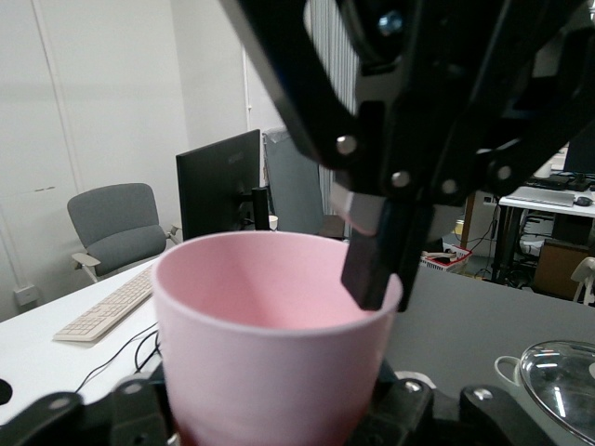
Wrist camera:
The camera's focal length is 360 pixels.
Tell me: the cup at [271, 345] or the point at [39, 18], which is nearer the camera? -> cup at [271, 345]
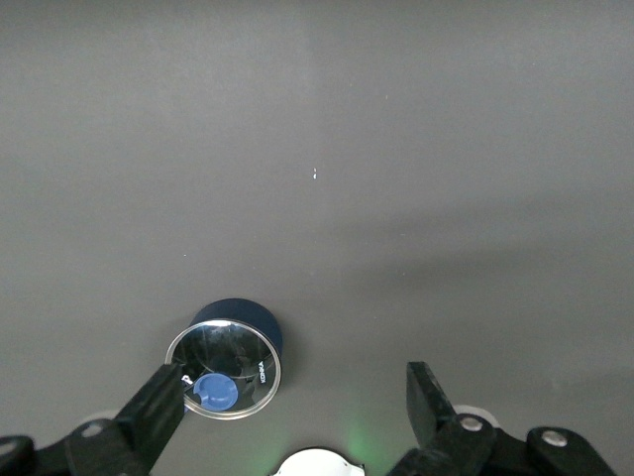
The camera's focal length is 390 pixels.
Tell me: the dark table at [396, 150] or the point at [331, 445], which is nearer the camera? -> dark table at [396, 150]
